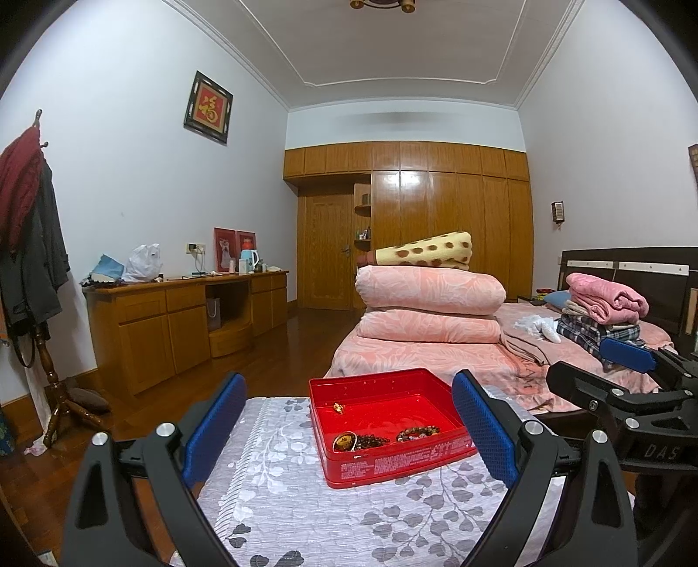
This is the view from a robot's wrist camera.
i need the depth for the spot at 151,150
(in feet)
Answer:
About 4.6 feet.
For this image, determine the depth of the spot at 278,88. (in feet)
Answer:
About 9.4 feet.
Depth comparison between the spot at 339,274 and the spot at 425,394: which is farther?
Answer:
The spot at 339,274.
